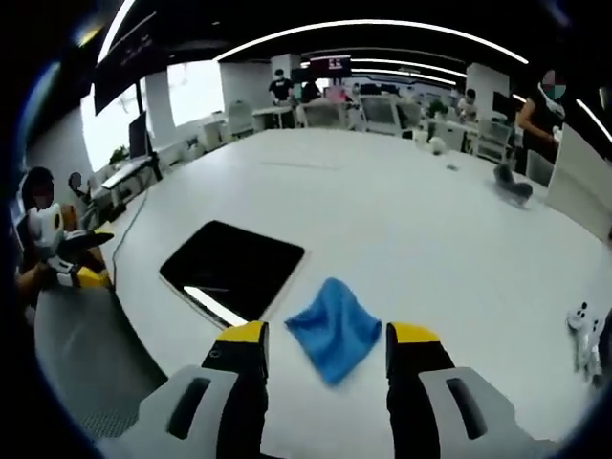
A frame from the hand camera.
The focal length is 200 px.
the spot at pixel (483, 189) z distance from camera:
18 inches
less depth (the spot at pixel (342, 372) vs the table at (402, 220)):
the spot at pixel (342, 372)
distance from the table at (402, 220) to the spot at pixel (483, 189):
16 inches
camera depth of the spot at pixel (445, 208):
15 inches
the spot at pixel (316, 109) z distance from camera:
71 inches
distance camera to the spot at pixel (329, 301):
8 inches
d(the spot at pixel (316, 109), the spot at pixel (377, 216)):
75 inches
